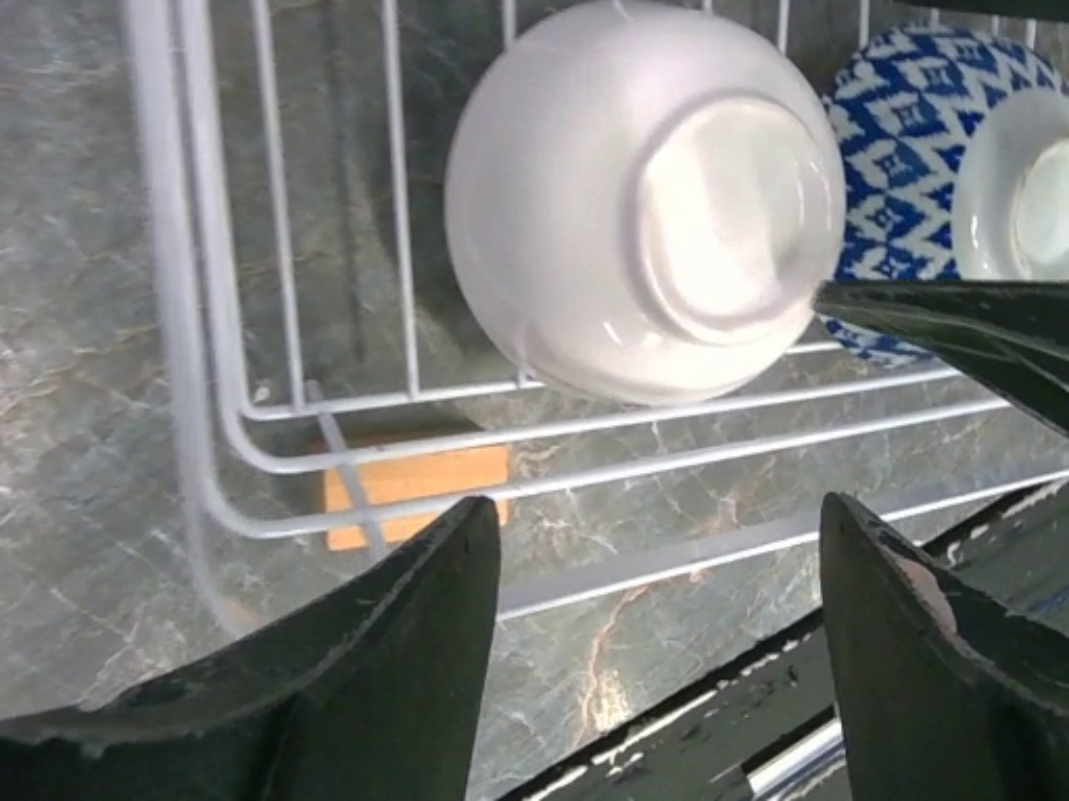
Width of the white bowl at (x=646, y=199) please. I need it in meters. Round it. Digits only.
0.10

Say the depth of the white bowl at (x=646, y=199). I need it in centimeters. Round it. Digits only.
20

